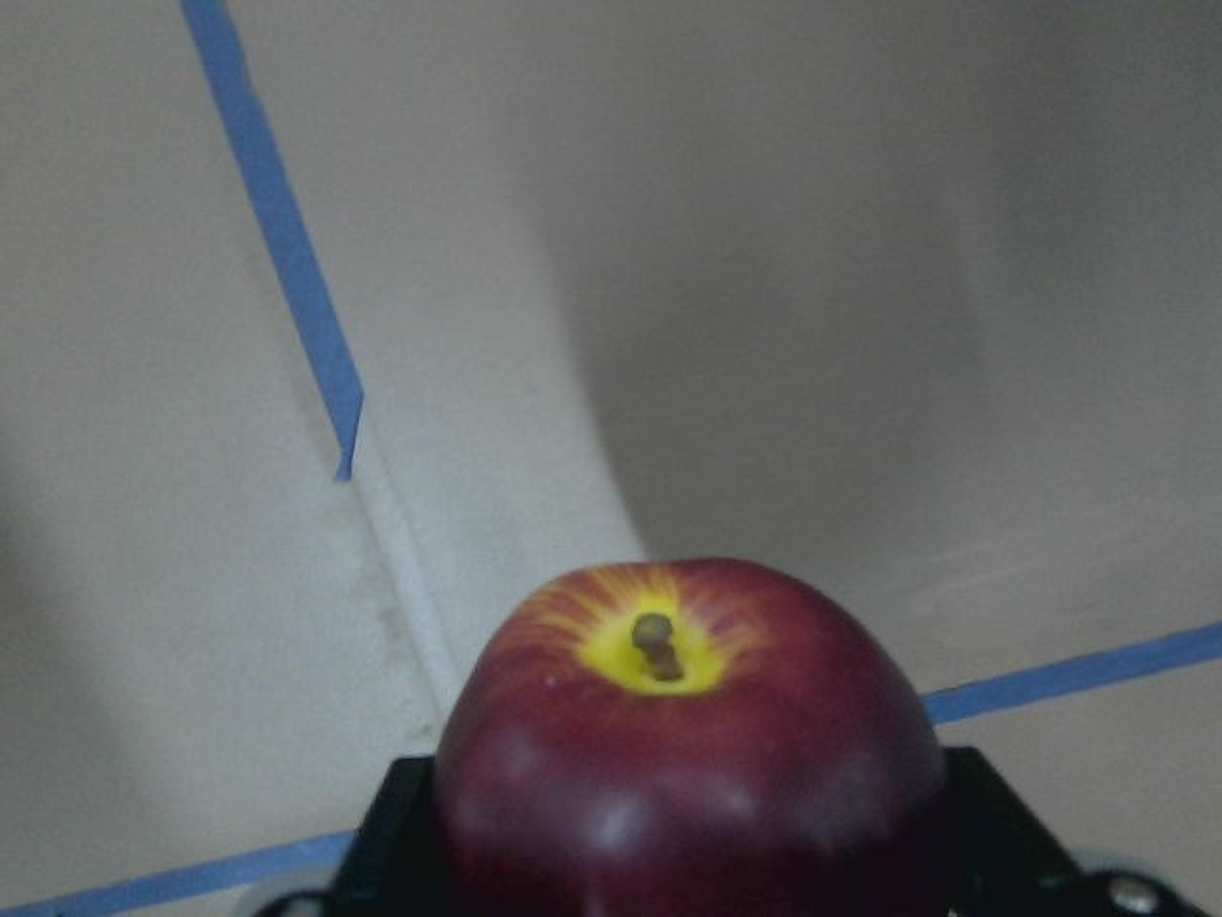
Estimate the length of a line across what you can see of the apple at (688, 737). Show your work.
Real size ~ 7.6 cm
Edges: (443, 737), (934, 737)
Apparent size = 934 - 443 = 491 px
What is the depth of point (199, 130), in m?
0.197
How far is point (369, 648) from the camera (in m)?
0.232
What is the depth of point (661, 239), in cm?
20.1
